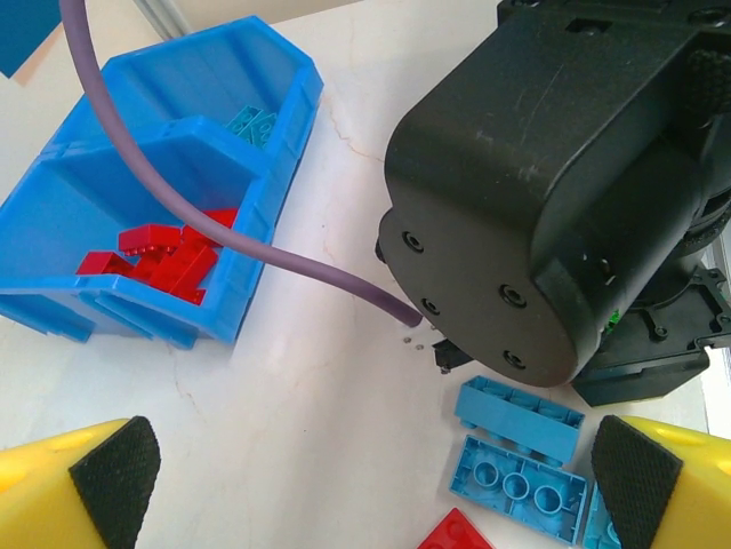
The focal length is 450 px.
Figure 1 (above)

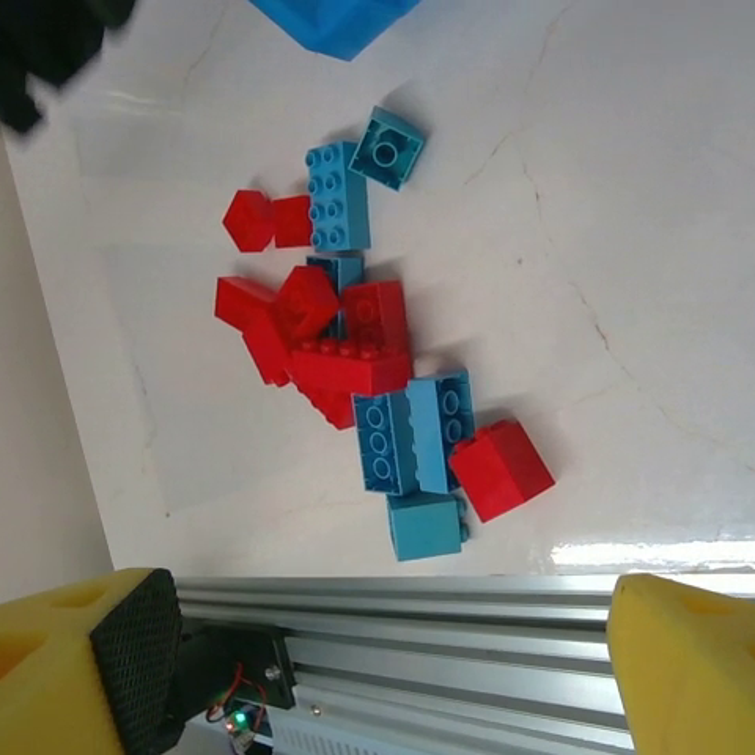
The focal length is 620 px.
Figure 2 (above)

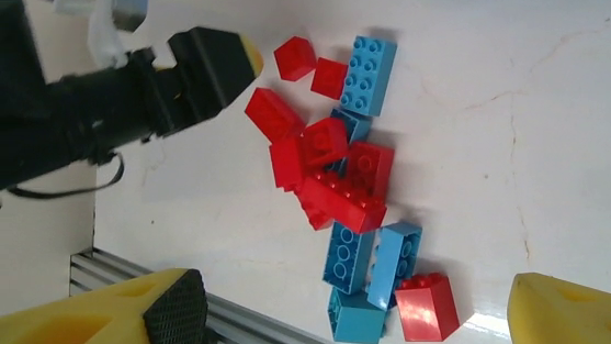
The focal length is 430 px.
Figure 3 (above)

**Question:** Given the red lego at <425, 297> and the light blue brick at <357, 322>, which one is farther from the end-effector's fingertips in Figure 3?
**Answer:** The light blue brick.

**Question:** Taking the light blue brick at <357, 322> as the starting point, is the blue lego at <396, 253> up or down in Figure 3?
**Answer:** Up.

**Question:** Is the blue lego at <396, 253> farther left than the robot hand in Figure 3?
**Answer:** No.

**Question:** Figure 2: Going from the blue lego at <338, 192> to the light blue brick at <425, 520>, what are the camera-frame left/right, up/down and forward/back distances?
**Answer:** 2.0 in to the right / 7.6 in down / 0.6 in back.

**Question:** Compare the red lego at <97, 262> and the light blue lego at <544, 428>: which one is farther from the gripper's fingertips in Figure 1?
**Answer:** The red lego.

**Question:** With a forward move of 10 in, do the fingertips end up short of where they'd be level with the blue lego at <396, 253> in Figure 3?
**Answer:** No.

